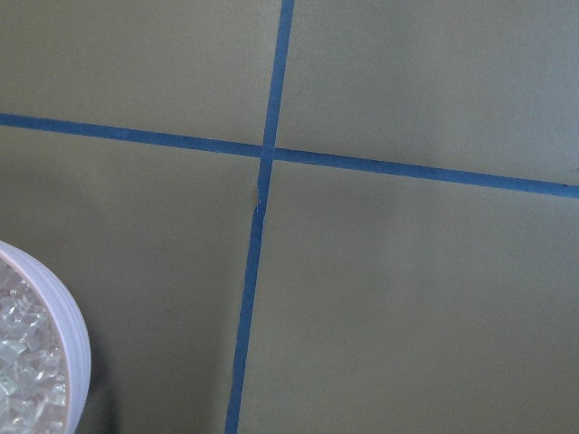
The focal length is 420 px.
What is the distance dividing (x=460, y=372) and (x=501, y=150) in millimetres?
186

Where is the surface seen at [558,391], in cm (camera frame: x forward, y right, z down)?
(34.2, 22.0, 14.4)

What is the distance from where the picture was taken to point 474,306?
34.4 cm

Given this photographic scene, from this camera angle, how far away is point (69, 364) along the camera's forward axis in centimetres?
24.3

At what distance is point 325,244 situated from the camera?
344 millimetres

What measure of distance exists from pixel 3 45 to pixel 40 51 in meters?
0.032

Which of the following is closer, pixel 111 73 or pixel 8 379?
pixel 8 379

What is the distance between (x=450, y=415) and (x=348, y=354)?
9.7 centimetres

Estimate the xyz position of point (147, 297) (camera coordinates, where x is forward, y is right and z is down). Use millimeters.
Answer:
(341, -117, 66)

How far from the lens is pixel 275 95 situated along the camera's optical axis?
346 mm

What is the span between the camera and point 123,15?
1.139 ft

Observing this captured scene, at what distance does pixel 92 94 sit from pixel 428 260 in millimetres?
309

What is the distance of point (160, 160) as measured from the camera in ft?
1.129

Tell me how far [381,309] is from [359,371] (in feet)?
0.174

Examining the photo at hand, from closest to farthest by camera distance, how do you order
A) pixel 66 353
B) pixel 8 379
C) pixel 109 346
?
pixel 66 353 → pixel 8 379 → pixel 109 346

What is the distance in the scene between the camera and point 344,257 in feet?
1.127

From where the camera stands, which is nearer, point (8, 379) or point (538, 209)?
point (8, 379)

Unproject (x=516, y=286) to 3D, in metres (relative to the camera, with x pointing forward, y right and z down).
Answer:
(0.344, 0.186, 0.058)

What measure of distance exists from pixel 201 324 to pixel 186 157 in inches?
5.39

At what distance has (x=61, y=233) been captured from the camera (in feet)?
1.120

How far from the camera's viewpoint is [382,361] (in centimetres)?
34.1

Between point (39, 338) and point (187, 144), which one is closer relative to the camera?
point (39, 338)

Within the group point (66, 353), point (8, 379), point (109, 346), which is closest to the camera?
point (66, 353)
